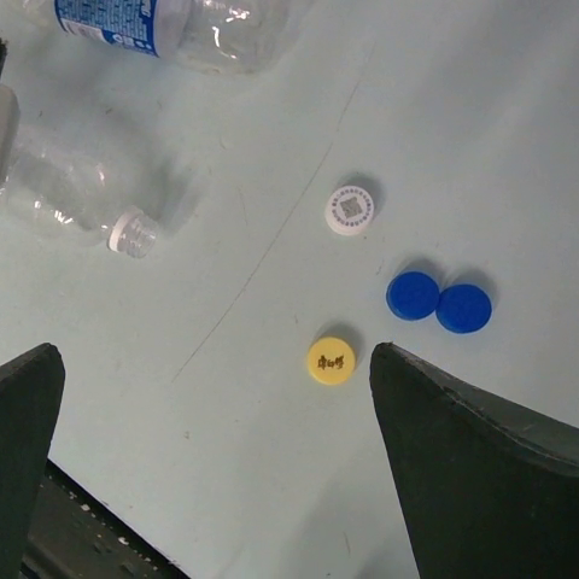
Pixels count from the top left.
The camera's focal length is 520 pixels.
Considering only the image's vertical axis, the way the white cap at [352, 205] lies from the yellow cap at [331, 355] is up.
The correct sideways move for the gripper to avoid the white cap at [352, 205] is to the left.
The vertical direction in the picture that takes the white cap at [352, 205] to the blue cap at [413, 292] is down.
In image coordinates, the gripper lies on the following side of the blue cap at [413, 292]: left.
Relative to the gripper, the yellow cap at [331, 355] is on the right.
